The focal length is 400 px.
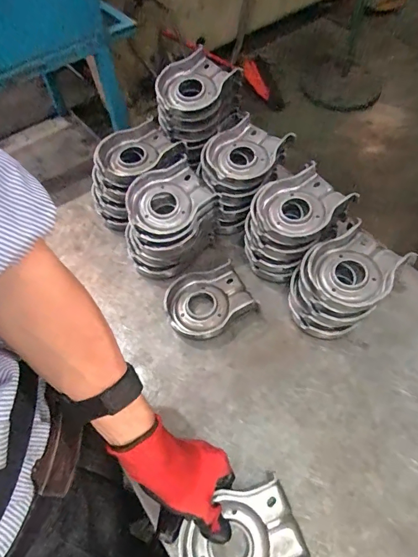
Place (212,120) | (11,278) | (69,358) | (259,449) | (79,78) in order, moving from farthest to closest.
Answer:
(79,78), (212,120), (259,449), (69,358), (11,278)

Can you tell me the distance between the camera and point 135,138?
2.141 feet

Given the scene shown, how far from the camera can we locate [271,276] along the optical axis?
0.604 meters

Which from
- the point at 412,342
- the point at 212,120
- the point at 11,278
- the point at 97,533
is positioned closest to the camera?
the point at 11,278

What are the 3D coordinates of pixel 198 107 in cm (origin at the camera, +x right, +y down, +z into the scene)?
(-1.6, -26.9, 62.9)

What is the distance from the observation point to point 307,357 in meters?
0.548

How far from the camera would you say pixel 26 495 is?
1.090 ft

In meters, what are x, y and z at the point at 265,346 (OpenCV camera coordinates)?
(0.079, 0.095, 0.558)

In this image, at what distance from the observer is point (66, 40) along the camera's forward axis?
41.75 inches

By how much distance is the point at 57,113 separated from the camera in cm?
184.2

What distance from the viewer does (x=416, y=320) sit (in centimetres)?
56.6

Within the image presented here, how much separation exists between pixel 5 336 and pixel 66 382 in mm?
62

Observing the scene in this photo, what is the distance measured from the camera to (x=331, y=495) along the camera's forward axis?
1.490 ft

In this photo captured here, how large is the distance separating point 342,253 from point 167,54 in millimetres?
1762

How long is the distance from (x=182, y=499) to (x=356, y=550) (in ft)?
0.695

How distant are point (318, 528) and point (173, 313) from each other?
12.48 inches

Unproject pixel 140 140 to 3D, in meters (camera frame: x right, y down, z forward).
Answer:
(-0.110, -0.223, 0.644)

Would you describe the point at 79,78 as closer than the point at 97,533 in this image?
No

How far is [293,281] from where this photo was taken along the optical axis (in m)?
0.564

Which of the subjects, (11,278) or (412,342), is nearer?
(11,278)

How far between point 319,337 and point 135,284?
28.6cm

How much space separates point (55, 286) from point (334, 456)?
1.241 feet
